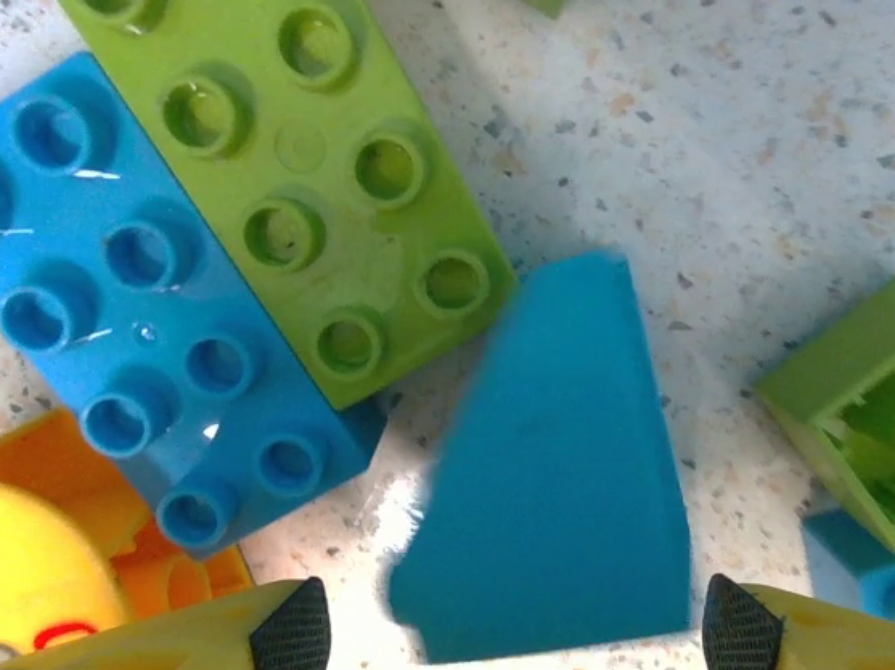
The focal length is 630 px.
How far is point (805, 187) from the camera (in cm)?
10.1
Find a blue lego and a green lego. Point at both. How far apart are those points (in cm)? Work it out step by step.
Blue lego: pixel (121, 296), depth ≈ 8.2 cm
Green lego: pixel (281, 111), depth ≈ 7.6 cm
Gap across the image ≈ 3.2 cm
Depth gap = 8.2 − 7.6 = 0.6 cm
Total distance = √(gap across the image² + depth gap²) = √(3.2² + 0.6²) = 3.3 cm
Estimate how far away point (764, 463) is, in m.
0.114
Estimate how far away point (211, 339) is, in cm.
8.4
